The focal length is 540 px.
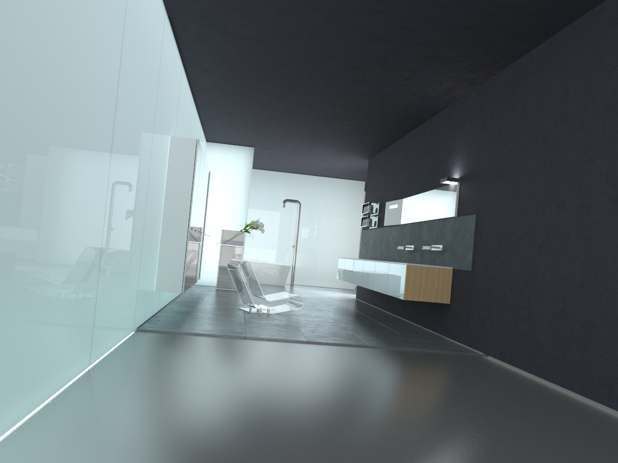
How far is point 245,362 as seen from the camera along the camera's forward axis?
5.19 m

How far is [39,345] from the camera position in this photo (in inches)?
125

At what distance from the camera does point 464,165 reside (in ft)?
26.7

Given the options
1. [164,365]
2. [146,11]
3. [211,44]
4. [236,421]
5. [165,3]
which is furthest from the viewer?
[211,44]

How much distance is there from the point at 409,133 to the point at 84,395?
29.3 feet

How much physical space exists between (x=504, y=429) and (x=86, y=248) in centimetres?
328

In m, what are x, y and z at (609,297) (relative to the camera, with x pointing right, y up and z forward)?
(2.65, -0.48, 4.71)

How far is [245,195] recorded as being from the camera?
14.2m

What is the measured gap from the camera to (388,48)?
6820 millimetres

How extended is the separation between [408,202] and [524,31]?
4893 mm

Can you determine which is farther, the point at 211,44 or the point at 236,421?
the point at 211,44

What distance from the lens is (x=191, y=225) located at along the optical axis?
25.7 feet

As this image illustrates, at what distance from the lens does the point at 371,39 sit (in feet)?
21.6

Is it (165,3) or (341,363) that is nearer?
(341,363)

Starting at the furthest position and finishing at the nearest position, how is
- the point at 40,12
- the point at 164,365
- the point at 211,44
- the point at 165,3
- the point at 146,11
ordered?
the point at 211,44, the point at 165,3, the point at 146,11, the point at 164,365, the point at 40,12

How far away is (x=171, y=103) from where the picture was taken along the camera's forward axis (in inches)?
291

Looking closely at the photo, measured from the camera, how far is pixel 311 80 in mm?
8356

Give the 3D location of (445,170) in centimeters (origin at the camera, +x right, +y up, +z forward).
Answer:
(227, 120, 888)

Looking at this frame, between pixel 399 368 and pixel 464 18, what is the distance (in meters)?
3.83

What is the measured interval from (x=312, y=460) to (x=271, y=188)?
15.6 m

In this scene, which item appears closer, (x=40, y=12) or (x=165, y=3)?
(x=40, y=12)

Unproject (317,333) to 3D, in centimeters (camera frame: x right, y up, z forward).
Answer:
(12, -125, 743)

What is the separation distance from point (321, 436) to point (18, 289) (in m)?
1.90
